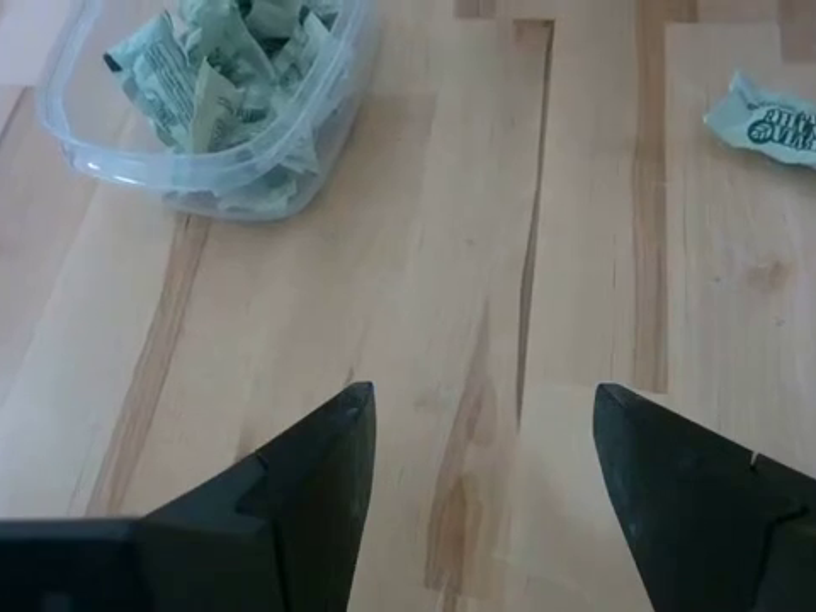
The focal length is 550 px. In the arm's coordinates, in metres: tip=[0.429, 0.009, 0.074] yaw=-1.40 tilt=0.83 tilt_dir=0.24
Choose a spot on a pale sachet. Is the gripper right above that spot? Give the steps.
Pale sachet: at (765, 121)
Where the gripper would land: (487, 469)
Gap right in the image ≈ 0.103 m
Gap up in the image ≈ 0.113 m
Image right, in the arm's axes = (cos(yaw), sin(yaw)) = (cos(-1.40), sin(-1.40)) = (0.170, -0.985)
Image up, in the arm's axes = (-sin(yaw), cos(yaw)) = (0.985, 0.170)
Move = gap right × image right + gap up × image up = 0.103 × (0.170, -0.985) + 0.113 × (0.985, 0.170) = (0.129, -0.082) m
New position = tip + move = (0.429, 0.009) + (0.129, -0.082) = (0.558, -0.073) m
Length of the move = √(0.129² + (-0.082)²) = 0.153 m
Lined up (within 0.02 m)? 0.153 ≥ 0.02, so no
